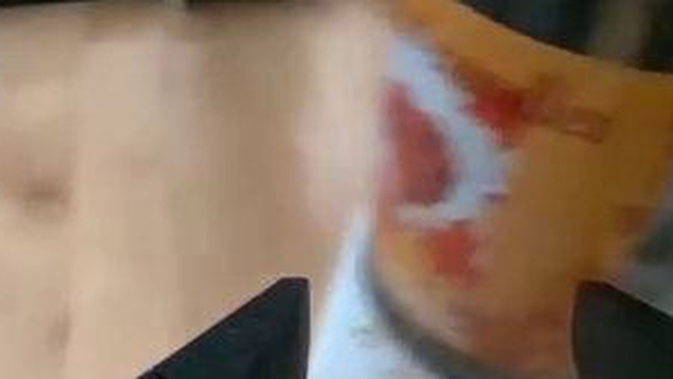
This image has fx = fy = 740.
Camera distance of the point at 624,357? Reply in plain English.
Estimated at 8.6 cm.
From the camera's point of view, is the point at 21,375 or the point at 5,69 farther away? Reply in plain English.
The point at 5,69 is further away.
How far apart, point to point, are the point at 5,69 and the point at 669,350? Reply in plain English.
Best guess: 45.6 cm.
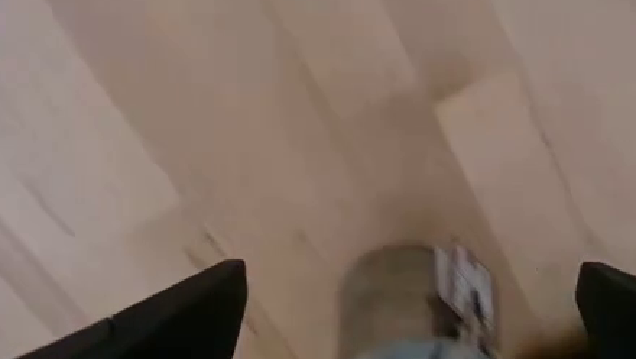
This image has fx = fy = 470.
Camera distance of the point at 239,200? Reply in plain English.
Estimated at 26.0 cm.
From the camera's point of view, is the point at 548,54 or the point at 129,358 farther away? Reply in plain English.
The point at 548,54 is further away.
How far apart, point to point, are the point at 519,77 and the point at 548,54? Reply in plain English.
Best guess: 1.8 cm.
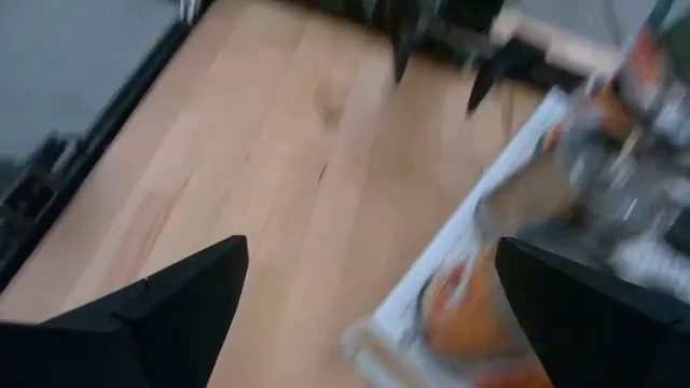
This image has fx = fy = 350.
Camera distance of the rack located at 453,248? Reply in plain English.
Estimated at 25.5 cm.
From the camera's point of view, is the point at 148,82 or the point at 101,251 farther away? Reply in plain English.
The point at 148,82 is further away.
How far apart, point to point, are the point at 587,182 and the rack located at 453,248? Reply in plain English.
Best guess: 9.4 cm.
